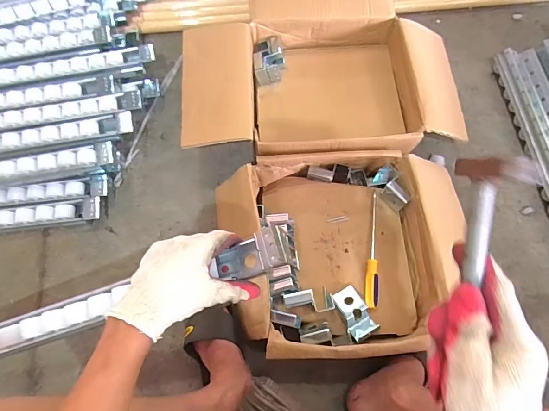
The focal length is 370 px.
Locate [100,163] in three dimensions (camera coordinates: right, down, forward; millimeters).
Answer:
(-332, -81, 702)

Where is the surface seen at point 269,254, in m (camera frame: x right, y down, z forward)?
(-0.005, 0.056, 0.415)

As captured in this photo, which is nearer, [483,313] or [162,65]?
[483,313]

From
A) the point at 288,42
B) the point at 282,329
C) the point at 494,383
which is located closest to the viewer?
the point at 494,383

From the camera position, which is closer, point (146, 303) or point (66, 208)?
point (146, 303)

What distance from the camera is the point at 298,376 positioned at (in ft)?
2.179

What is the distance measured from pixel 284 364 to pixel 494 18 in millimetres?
1050

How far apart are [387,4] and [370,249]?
1.734 ft

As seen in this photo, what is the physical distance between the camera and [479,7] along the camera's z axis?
1018 millimetres

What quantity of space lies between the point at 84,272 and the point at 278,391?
1.481ft

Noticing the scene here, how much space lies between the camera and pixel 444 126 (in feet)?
2.364

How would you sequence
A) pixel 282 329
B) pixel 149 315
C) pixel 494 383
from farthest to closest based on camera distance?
1. pixel 282 329
2. pixel 149 315
3. pixel 494 383

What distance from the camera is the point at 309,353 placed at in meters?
0.555

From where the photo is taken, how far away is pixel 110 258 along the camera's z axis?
699 mm

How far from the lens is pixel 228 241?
0.442 meters

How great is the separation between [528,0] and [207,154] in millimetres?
976

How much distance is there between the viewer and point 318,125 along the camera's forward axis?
2.595 feet

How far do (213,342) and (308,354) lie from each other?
0.160m

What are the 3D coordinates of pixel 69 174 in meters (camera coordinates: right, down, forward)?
(-0.398, -0.061, 0.713)

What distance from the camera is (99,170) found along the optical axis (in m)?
0.725

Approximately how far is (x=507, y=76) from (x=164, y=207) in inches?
33.35

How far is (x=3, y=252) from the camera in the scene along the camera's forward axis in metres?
0.721
